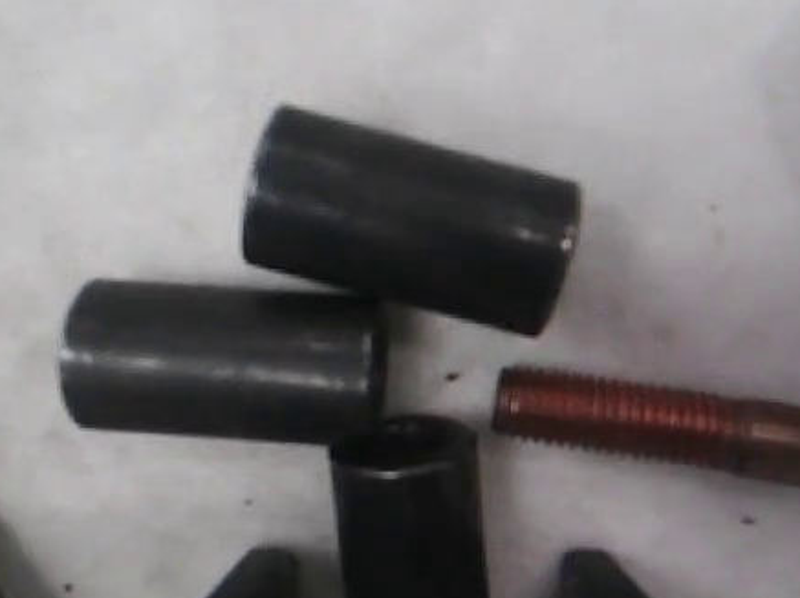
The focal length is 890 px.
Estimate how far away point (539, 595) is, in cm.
12.2
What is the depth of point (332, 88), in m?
0.104
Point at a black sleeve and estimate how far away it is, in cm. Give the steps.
Position in the image: (410, 571)
Edges: (343, 577), (485, 565)
Apparent span = sqrt((485 - 343)**2 + (577 - 565)**2) = 143 px
Actual span ~ 1.7 cm
Distance from the camera = focal length * actual span / apparent span = 890 * 1.7 / 143 = 10.6 cm
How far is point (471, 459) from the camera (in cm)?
10.5
